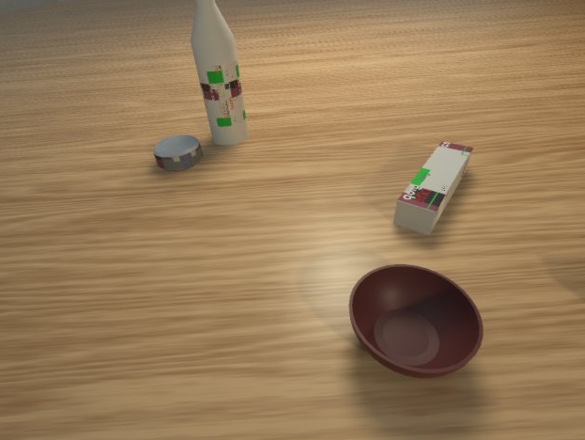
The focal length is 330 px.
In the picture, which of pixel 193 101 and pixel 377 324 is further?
pixel 193 101

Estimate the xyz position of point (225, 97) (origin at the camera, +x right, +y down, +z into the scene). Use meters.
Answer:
(-0.124, -0.227, 0.612)

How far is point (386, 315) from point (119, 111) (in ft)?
2.789

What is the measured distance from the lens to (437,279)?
1.071 ft

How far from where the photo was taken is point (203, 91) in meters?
0.618

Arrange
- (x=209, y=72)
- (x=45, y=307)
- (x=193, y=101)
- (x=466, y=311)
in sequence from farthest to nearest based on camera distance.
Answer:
1. (x=193, y=101)
2. (x=209, y=72)
3. (x=45, y=307)
4. (x=466, y=311)

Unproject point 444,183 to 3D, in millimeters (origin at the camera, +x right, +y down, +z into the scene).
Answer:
(207, -49, 451)

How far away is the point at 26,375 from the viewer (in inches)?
12.35

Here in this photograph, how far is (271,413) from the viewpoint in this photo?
276 mm

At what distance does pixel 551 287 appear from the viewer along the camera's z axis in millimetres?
358

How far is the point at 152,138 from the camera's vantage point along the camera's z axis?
71.8cm

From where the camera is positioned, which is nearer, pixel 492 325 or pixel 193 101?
pixel 492 325

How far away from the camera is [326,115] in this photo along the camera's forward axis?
2.498 ft

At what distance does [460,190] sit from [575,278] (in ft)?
0.609

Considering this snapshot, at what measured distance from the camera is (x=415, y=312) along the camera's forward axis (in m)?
0.338

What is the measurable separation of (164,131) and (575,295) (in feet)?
2.497

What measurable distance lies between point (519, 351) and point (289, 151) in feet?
1.529
